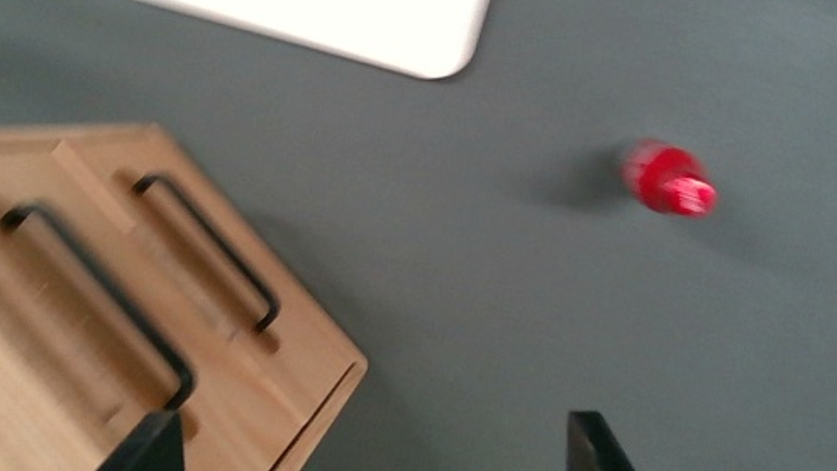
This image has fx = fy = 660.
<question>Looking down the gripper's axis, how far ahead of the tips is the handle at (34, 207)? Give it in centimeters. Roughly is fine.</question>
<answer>About 28 centimeters.</answer>
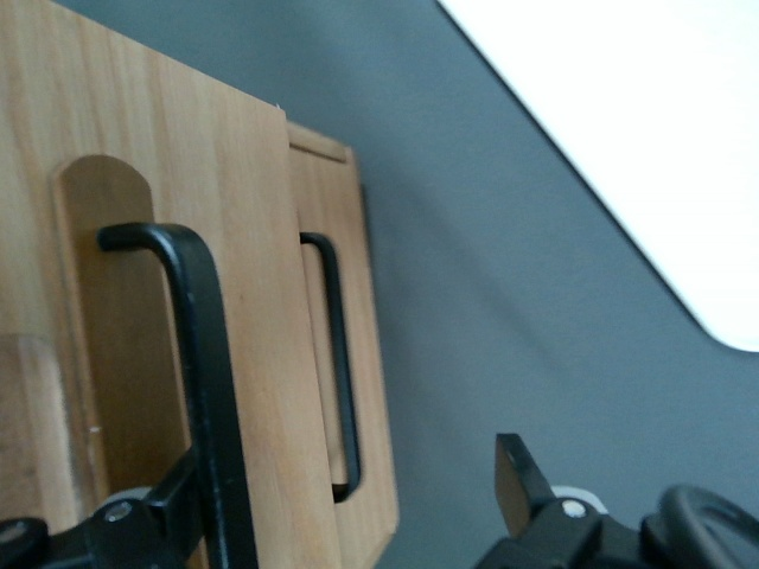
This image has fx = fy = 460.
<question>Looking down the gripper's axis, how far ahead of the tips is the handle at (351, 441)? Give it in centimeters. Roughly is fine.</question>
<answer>About 13 centimeters.</answer>
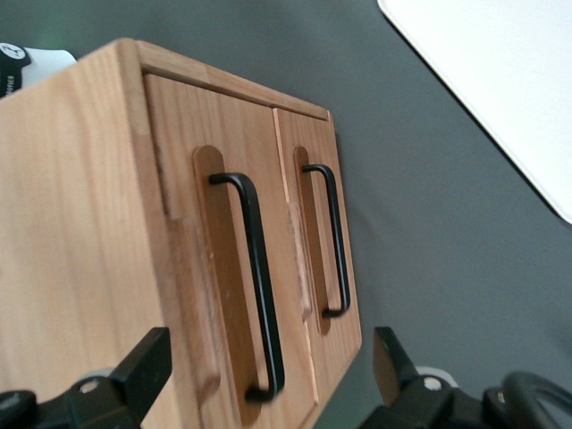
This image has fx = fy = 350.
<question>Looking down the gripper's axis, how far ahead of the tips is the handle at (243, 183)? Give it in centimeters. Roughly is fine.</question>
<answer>About 8 centimeters.</answer>
